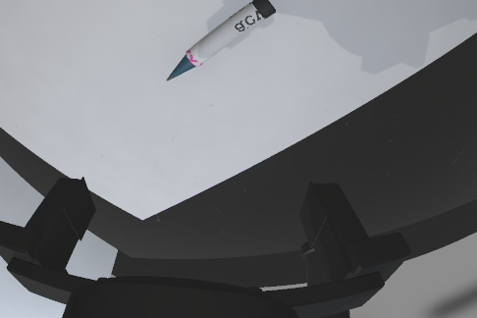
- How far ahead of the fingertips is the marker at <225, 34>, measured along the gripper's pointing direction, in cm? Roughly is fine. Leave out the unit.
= 8
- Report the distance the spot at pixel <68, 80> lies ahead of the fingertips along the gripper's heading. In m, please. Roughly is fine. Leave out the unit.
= 0.12
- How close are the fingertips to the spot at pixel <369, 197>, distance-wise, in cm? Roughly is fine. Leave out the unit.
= 30
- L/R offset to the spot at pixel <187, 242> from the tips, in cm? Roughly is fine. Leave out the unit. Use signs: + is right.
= -4
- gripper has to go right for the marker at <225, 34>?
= Yes
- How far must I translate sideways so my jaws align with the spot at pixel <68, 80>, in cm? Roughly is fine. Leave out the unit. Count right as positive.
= -13
